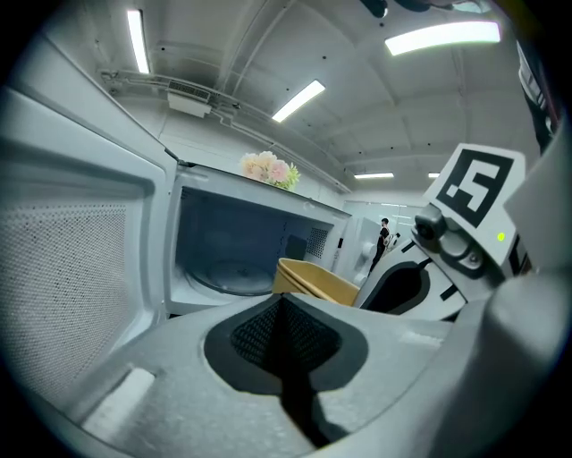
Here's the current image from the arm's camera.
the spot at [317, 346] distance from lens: 6 centimeters
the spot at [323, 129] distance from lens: 311 centimeters
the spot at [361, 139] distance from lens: 308 centimeters
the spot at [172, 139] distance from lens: 214 centimeters
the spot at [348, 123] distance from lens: 268 centimeters
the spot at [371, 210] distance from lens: 426 centimeters
